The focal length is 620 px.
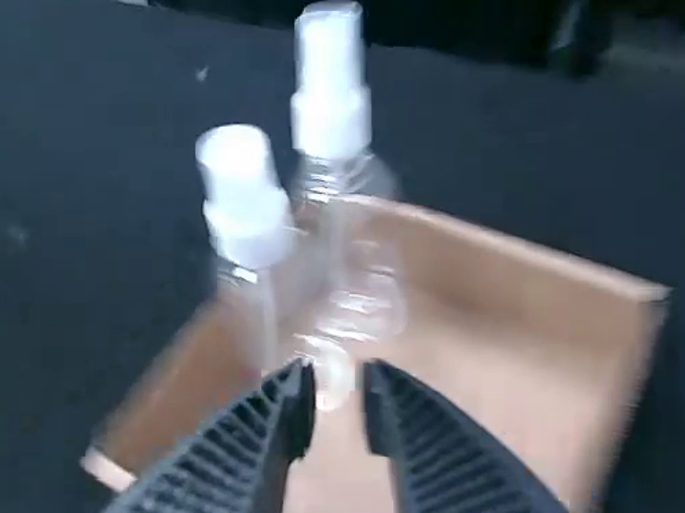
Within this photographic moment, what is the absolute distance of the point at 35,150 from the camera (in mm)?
377

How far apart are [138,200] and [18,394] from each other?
0.374 ft

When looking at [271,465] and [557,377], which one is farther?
[557,377]

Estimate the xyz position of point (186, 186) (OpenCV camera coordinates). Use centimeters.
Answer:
(-8.5, -3.8, 34.4)

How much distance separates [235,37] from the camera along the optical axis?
406mm

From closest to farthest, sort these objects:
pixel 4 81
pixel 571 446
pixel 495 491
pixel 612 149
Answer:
pixel 495 491, pixel 571 446, pixel 612 149, pixel 4 81

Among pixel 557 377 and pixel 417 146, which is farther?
pixel 417 146

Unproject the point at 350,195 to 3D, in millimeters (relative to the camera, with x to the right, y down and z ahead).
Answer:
(3, -22, 229)

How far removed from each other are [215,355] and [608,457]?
159 mm

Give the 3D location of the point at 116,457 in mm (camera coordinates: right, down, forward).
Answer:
(-79, 70, 219)

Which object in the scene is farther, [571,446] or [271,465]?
[571,446]

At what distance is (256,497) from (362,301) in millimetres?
193

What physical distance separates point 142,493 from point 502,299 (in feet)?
0.65

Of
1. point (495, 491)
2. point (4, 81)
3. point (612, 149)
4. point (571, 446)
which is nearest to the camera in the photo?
point (495, 491)

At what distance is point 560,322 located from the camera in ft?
0.83

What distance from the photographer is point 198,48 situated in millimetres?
407

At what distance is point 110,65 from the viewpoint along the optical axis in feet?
1.35

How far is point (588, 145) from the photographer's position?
318 mm

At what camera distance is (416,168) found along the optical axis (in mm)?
327

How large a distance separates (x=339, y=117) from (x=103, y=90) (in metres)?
0.26

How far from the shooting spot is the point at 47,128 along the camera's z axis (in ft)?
1.27

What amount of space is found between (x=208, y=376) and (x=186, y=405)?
0.01 metres

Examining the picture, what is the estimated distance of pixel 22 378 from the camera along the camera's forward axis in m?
0.29
